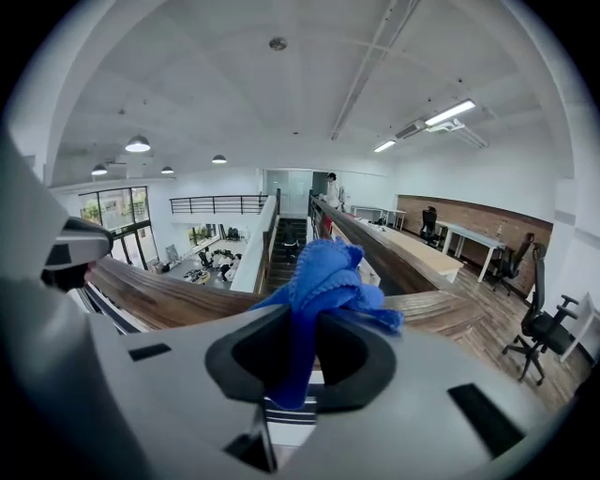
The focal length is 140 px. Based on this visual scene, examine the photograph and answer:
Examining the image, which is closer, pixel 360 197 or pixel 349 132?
pixel 349 132

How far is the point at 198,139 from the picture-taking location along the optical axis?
4.248 metres

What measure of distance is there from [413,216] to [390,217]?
1134 millimetres

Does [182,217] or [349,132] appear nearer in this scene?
[349,132]

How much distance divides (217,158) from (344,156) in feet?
16.032

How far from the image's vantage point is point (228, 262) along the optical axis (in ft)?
19.880

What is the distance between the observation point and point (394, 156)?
502.6cm

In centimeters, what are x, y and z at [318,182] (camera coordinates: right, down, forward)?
(90.5, -292.7, 744.0)

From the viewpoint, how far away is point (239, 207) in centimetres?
629.9

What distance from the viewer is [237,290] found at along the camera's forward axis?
2.702 meters

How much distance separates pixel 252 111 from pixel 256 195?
3438mm

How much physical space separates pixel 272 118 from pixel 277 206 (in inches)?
134.04

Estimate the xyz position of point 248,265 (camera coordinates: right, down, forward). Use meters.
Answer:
(-1.289, 0.736, 3.284)

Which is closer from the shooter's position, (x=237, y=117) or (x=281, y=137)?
(x=237, y=117)

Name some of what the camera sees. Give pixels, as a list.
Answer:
- cloth [323, 277]
- rail [155, 297]

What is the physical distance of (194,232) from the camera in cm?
849.3

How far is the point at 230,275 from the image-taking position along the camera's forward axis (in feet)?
18.452

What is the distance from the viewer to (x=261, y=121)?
393.3cm
